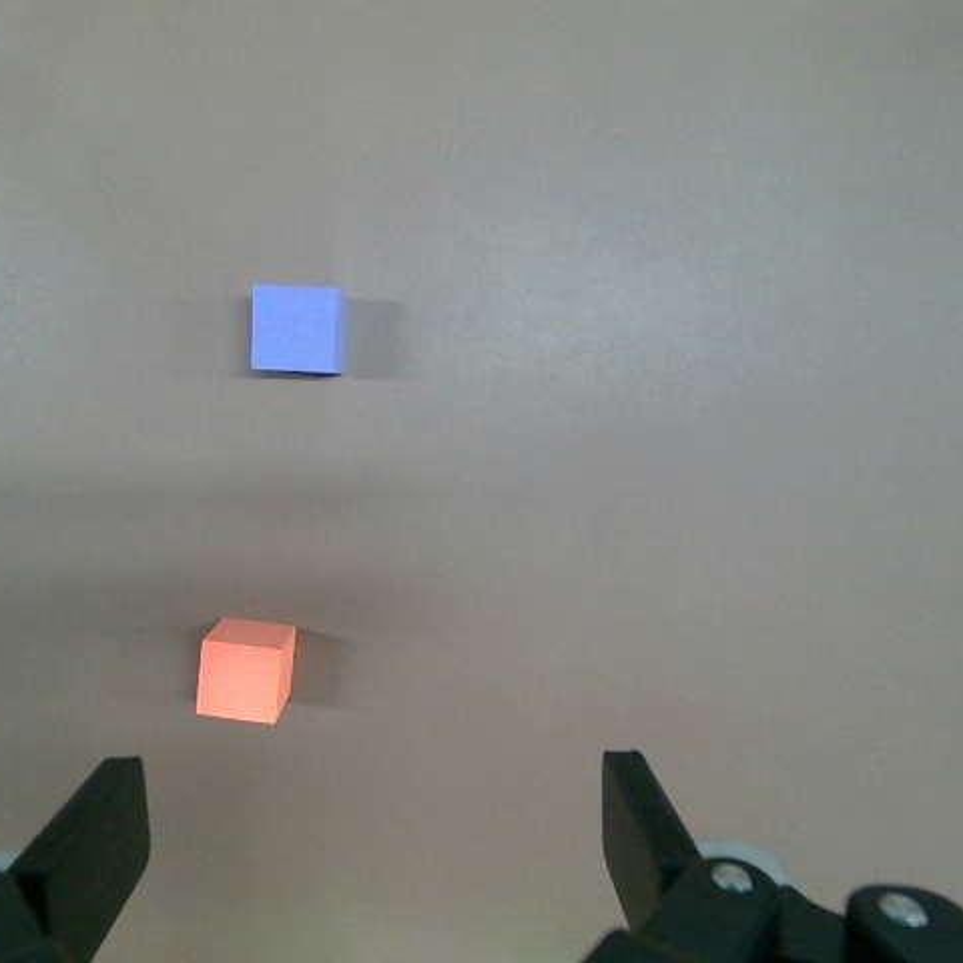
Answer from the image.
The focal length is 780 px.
<question>For someone standing in front of the camera and facing it, is the orange block near x=245, y=663 to their left or right?
1) right 2) left</question>
<answer>1</answer>
<question>If you had to nudge the blue block near x=297, y=322 into the gripper's reach, which direction, left or right, in the camera frame would you nudge it?
1) right 2) left</question>
<answer>1</answer>
